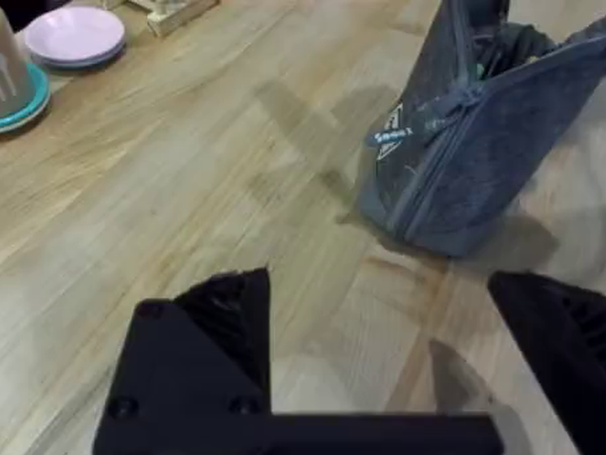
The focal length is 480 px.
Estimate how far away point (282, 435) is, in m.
0.076
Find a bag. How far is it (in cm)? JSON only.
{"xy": [480, 119], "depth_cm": 26.1}
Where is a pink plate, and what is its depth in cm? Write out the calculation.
Position in the image: (79, 32)
Edge pixels: (25, 33), (124, 33)
Size in the image = 124 - 25 = 99 px
Real size ≈ 7.9 cm
Depth = focal length × real size / size in the image = 480 × 7.9 / 99 = 38.3 cm
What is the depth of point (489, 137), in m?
0.271
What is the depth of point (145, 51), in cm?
41.4
